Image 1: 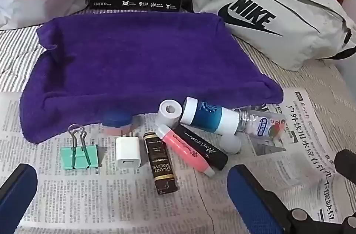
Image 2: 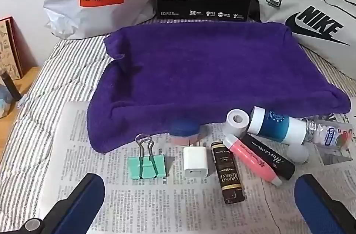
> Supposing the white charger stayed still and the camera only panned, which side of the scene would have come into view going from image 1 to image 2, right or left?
left
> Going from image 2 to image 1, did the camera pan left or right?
right
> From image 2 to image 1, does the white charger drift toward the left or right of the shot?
left
